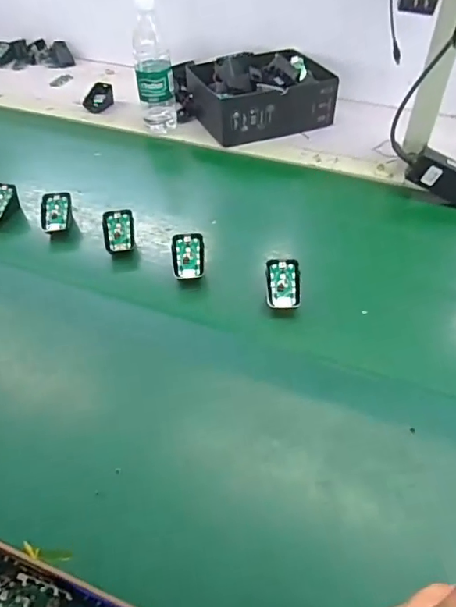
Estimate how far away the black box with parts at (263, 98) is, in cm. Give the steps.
Opposite edges: (192, 108), (338, 80)
Real size ~ 28.9 cm
Apparent size = sqrt((338 - 192)**2 + (108 - 80)**2) = 149 px
Focal length ~ 470 px
Depth = focal length * real size / apparent size = 470 * 28.9 / 149 = 91.2 cm
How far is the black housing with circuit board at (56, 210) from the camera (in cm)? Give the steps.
Opposite edges: (55, 192), (55, 233)
Real size ~ 6.2 cm
Apparent size = 233 - 192 = 41 px
Depth = focal length * real size / apparent size = 470 * 6.2 / 41 = 71.1 cm
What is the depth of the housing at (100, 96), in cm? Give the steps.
Opposite edges: (98, 82), (98, 113)
Real size ~ 6.6 cm
Apparent size = 113 - 82 = 31 px
Depth = focal length * real size / apparent size = 470 * 6.6 / 31 = 100.1 cm
